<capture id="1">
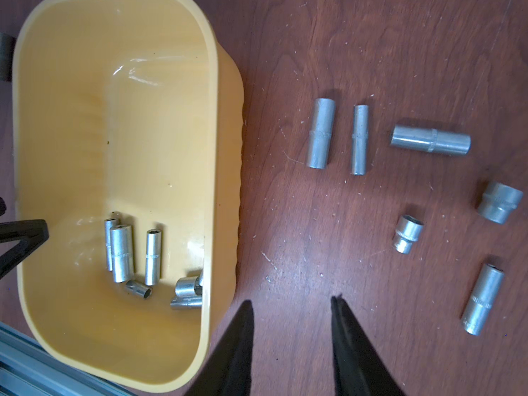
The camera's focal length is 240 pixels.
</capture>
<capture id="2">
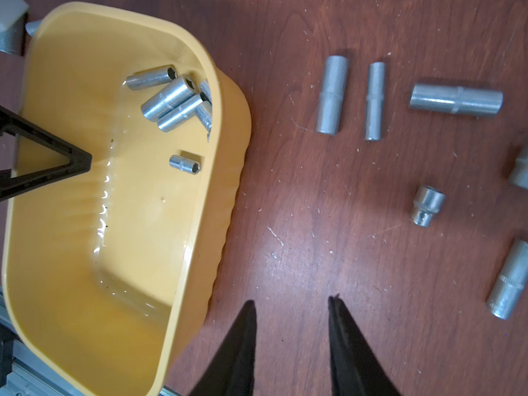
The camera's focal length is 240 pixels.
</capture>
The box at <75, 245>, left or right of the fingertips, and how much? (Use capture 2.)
21.0 centimeters left

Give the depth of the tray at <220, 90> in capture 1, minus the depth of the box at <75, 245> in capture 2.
-8.5 centimeters

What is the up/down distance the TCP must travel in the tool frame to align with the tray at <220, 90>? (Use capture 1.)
6.9 centimeters up

